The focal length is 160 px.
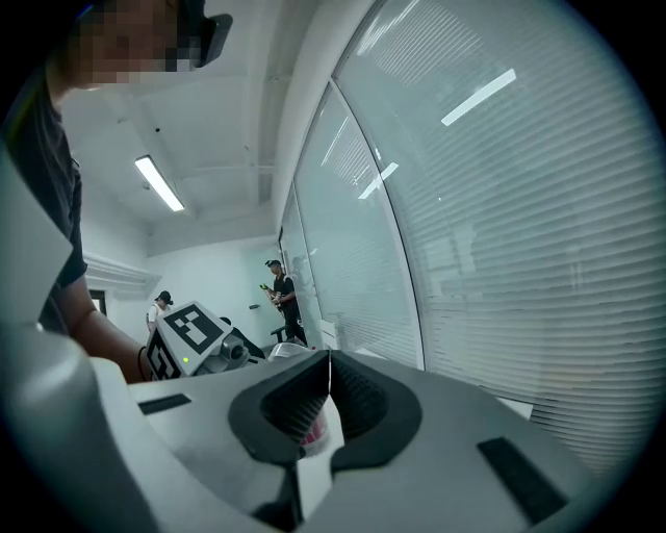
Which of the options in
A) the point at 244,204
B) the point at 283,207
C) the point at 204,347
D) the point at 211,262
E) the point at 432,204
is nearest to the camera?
the point at 204,347

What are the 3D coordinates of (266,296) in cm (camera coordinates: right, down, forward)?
(-132.6, 53.4, 297.9)

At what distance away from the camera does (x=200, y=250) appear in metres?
2.636

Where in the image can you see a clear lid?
(286,352)

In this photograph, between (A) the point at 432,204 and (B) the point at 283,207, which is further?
(B) the point at 283,207

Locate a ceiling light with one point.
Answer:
(159, 182)

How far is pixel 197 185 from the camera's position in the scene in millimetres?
2146

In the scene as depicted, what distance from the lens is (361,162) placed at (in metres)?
0.609

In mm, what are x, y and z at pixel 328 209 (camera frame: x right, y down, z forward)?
(-33, -380, 964)

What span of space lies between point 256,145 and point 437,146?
2.535 m

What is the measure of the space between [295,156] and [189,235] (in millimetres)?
2934

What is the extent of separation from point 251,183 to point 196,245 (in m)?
1.692

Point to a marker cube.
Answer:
(190, 331)

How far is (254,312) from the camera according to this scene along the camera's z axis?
2.839 meters

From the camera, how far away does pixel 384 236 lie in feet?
1.915

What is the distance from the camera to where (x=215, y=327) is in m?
0.156

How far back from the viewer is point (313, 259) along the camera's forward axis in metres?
1.362

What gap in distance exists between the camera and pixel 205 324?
146 millimetres

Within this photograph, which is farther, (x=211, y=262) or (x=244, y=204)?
(x=244, y=204)

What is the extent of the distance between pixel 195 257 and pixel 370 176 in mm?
3559
